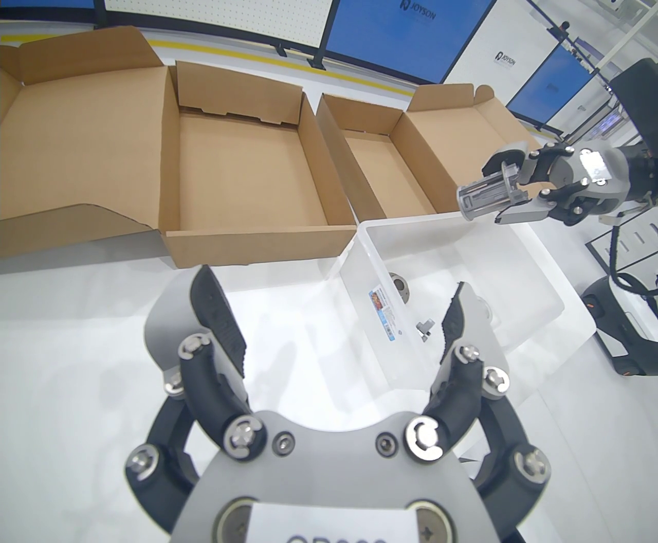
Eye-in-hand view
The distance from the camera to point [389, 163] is 53.1 centimetres.
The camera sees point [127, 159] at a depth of 25.3 centimetres.
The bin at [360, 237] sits 28.0 centimetres from the camera.
